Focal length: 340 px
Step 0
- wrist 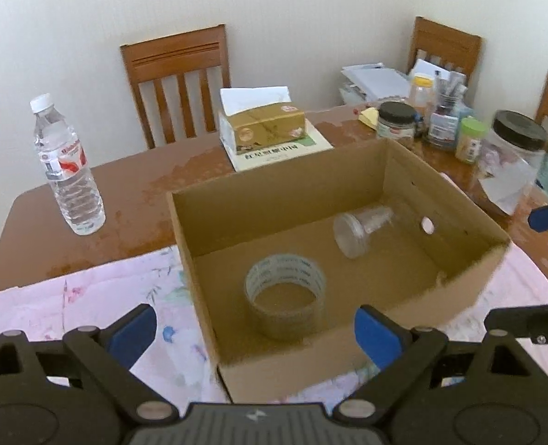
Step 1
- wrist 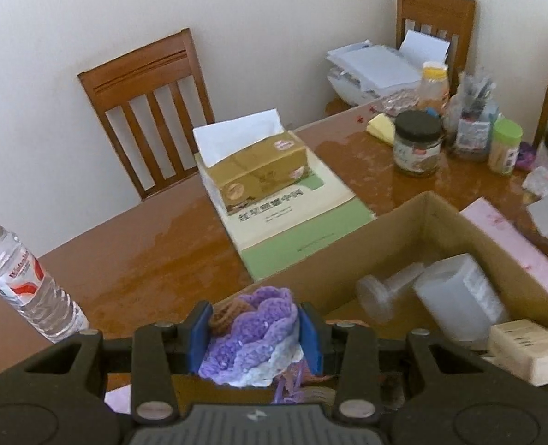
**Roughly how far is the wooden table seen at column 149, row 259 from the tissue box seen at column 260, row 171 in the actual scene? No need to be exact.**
20 cm

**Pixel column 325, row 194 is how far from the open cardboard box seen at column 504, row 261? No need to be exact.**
26 cm

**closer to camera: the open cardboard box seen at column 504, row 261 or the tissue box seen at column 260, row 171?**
the open cardboard box

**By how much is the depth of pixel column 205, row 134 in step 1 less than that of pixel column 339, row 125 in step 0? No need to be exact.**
22 cm

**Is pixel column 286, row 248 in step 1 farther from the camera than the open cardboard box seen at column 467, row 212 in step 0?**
yes

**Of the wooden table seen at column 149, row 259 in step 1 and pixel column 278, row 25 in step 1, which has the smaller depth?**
the wooden table seen at column 149, row 259 in step 1

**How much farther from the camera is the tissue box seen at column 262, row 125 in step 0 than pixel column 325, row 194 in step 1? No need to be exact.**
10 cm

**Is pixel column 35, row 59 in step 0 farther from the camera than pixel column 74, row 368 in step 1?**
yes

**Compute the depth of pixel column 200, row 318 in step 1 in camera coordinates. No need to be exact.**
12 cm

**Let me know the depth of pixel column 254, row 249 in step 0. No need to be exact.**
43 cm

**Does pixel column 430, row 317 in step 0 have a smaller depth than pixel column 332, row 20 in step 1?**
yes

